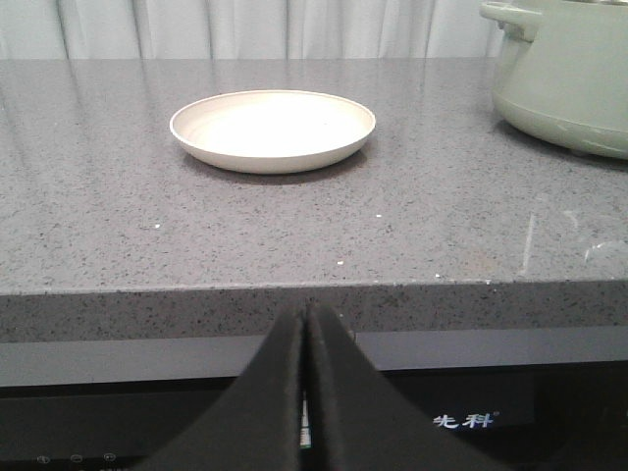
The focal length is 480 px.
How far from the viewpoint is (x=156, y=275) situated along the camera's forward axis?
0.298 meters

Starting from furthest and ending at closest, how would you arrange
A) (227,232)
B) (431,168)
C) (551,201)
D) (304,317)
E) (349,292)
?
(431,168)
(551,201)
(227,232)
(349,292)
(304,317)

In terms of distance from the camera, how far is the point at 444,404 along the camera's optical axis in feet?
1.191

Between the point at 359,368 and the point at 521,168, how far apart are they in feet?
1.308

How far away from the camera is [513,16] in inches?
17.12

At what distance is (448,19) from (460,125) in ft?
1.249

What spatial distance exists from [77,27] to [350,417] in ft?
2.990

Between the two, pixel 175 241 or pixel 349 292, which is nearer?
pixel 349 292

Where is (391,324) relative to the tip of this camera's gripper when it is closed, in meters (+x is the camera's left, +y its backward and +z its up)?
(-0.056, -0.187, -0.038)

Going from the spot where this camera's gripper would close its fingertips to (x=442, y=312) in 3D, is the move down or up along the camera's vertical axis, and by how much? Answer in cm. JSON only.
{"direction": "down", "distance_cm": 3.0}

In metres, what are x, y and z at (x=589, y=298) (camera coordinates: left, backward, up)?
(-0.176, -0.302, -0.051)

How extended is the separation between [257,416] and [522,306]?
0.273 m

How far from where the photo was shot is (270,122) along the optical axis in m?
0.526

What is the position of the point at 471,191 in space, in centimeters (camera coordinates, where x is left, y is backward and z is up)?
(-13.7, -39.6, 1.9)

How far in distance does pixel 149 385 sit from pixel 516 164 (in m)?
0.352

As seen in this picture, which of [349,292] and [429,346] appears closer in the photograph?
[349,292]

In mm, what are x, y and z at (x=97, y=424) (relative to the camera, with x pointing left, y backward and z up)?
(145, -352, -148)

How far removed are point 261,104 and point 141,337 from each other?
0.322m

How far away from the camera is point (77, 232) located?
1.124 feet

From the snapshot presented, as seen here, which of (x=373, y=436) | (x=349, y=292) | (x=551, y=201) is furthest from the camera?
(x=551, y=201)

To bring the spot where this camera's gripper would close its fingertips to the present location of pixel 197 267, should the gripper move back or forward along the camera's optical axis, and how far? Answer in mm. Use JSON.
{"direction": "forward", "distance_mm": 184}

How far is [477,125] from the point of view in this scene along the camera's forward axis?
1.763ft

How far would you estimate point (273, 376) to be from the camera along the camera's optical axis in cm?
8.4

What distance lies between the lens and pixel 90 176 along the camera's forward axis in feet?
1.385

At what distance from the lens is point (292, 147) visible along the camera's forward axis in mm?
469

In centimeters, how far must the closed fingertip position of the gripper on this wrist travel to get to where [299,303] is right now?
17.7

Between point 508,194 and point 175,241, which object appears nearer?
point 175,241
